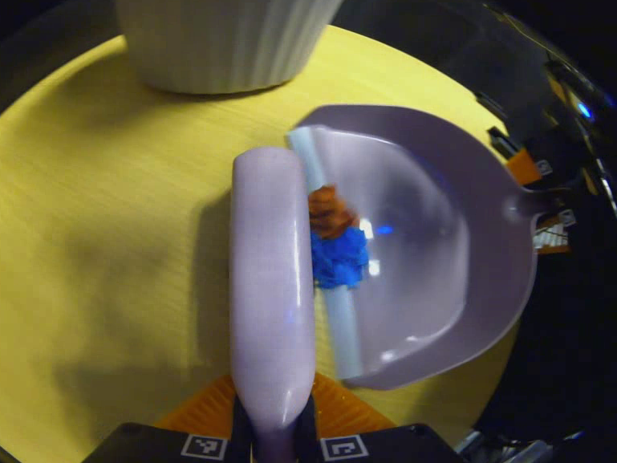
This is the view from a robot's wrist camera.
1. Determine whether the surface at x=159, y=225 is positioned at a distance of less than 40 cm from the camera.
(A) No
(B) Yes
B
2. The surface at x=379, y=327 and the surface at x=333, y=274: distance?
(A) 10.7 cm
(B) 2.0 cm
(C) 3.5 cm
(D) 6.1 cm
D
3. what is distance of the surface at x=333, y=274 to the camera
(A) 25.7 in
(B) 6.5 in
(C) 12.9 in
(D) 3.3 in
B
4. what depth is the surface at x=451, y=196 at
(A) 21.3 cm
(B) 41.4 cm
A
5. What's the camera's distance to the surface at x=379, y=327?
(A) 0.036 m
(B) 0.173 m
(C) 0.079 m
B
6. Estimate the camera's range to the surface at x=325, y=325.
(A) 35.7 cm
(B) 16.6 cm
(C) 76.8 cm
B
